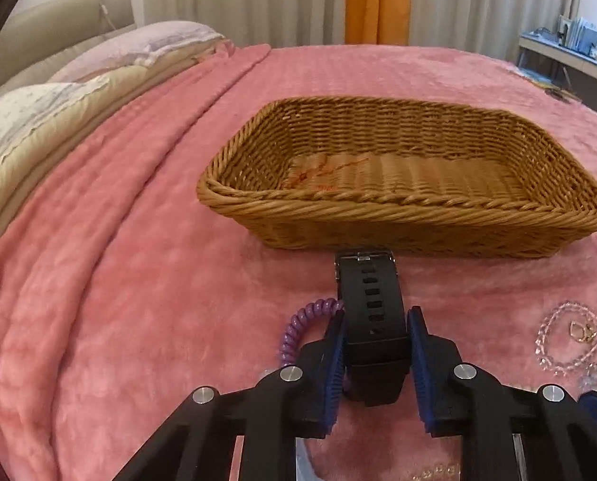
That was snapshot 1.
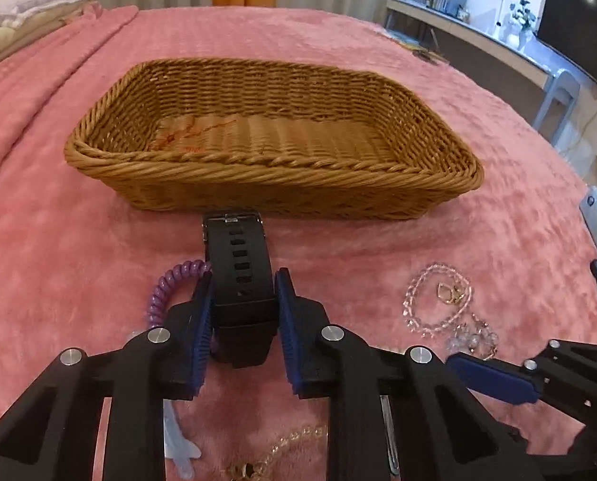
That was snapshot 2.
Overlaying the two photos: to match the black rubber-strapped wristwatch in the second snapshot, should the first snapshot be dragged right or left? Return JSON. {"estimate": "left"}
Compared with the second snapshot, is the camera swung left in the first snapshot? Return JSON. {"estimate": "yes"}
